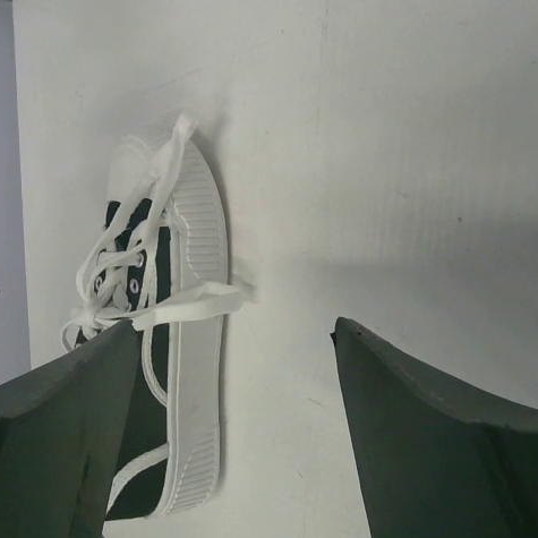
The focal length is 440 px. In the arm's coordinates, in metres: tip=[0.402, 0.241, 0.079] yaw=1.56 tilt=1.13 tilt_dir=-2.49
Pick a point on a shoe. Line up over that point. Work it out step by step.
Shoe: at (154, 272)
Going straight down, the gripper lands at: (356, 310)
Gap right in the image ≈ -0.103 m
Gap up in the image ≈ 0.013 m
Image right, in the arm's axes = (cos(yaw), sin(yaw)) = (cos(1.56), sin(1.56)) = (0.011, 1.000)
Image up, in the arm's axes = (-sin(yaw), cos(yaw)) = (-1.000, 0.011)
Move = gap right × image right + gap up × image up = -0.103 × (0.011, 1.000) + 0.013 × (-1.000, 0.011) = (-0.014, -0.103) m
New position = tip + move = (0.402, 0.241) + (-0.014, -0.103) = (0.388, 0.138) m
Distance to move = √((-0.014)² + (-0.103)²) = 0.104 m
Lined up already (within 0.02 m)? 0.104 ≥ 0.02, so no
